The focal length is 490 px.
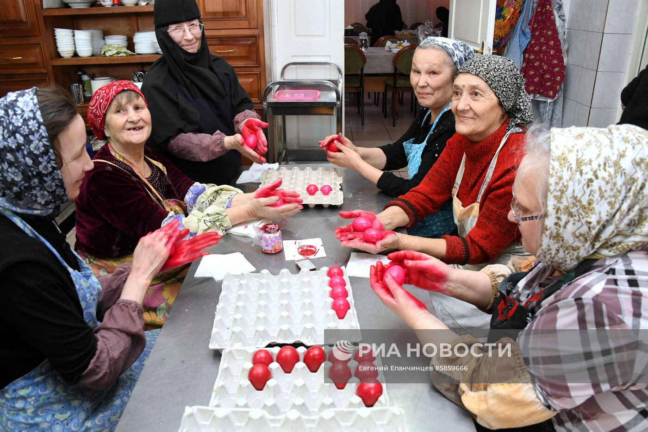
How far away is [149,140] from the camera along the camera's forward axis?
254cm

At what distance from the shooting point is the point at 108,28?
14.7 ft

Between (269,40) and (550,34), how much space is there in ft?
7.60

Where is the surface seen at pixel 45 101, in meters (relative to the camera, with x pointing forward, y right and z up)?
(1.24, -0.70, 0.29)

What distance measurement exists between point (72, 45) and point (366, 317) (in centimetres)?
408

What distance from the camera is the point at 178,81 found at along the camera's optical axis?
2678mm

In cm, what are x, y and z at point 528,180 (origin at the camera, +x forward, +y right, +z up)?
(111, 46, 8)

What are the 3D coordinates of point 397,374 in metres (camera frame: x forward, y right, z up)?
(1.22, 0.18, -0.39)

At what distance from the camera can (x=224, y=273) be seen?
1.69 meters

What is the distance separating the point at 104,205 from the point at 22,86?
10.8 ft

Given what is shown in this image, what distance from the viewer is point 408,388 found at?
3.88 ft

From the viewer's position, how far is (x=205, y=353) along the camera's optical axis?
1300 millimetres

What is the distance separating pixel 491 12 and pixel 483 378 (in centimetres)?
321

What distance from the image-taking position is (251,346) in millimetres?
1300

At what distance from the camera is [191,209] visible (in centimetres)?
225

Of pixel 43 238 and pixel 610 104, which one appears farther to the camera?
pixel 610 104

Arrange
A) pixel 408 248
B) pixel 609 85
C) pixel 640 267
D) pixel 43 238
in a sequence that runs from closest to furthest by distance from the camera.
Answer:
1. pixel 640 267
2. pixel 43 238
3. pixel 408 248
4. pixel 609 85

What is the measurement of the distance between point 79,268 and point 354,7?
1044 cm

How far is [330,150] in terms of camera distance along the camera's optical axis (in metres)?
2.53

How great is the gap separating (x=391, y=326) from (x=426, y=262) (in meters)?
0.22

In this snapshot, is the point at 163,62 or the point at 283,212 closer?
the point at 283,212

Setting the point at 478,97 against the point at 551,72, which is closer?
the point at 478,97

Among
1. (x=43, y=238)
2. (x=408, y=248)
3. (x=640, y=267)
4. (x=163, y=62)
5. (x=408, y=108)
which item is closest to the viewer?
(x=640, y=267)
